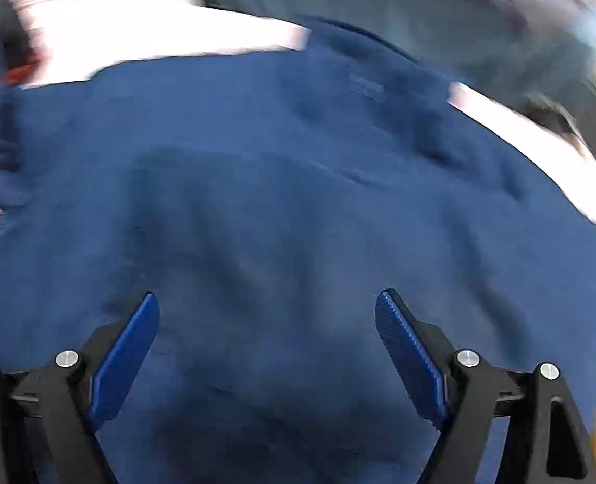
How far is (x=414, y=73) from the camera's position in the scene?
24.7cm

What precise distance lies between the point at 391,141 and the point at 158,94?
0.207 meters

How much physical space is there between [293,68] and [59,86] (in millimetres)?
254

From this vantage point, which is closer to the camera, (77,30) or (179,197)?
(179,197)

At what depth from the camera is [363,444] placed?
0.174m

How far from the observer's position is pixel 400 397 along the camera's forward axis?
0.185 m

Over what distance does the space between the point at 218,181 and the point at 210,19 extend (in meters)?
0.258

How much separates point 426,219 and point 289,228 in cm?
9.7

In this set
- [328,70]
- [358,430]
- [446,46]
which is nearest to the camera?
[358,430]

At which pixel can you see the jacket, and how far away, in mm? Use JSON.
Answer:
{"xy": [267, 191], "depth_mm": 229}

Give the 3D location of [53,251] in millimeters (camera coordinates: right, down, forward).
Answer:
(-193, 13, 201)

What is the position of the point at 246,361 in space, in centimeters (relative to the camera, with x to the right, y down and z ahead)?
(-3.2, 7.7, 19.3)

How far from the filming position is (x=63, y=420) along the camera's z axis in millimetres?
49

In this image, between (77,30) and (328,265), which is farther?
(77,30)

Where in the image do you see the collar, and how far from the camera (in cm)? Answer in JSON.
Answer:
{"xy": [366, 66], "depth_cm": 25.9}

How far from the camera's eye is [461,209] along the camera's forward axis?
210 millimetres

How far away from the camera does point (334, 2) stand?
0.747 meters

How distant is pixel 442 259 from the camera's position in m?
0.203

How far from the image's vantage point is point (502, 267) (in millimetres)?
194
